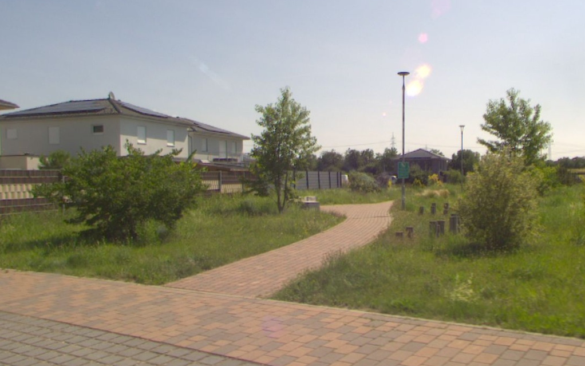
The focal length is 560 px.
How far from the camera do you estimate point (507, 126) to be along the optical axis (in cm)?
2282

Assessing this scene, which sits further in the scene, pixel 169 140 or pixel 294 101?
pixel 169 140

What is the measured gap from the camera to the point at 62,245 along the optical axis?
12271mm

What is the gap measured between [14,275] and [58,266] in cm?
70

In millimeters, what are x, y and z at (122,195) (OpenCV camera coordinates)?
(-3636, 263, 12460)

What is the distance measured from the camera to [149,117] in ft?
143

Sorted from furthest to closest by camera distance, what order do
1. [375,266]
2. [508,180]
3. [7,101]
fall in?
[7,101] → [508,180] → [375,266]

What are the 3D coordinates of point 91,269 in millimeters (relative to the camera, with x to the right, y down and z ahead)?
(-3235, 1348, 9367)

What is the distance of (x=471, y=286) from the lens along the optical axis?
6.74 metres

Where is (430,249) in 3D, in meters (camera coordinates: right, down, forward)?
(2.53, 1.17, 10.09)

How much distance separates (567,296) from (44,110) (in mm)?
43962

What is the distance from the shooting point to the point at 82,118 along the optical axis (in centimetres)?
4240

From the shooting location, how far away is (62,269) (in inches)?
376

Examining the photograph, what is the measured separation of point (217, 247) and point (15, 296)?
154 inches

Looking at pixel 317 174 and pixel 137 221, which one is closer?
pixel 137 221

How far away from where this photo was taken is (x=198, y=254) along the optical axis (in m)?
10.0

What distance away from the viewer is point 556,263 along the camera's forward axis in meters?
8.15

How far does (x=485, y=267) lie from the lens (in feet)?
25.9

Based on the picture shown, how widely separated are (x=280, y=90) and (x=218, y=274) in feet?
42.7

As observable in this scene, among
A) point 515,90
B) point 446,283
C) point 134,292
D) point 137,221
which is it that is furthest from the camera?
point 515,90

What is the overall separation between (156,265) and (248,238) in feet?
14.1

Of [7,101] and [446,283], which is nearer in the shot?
[446,283]

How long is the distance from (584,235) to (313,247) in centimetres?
525
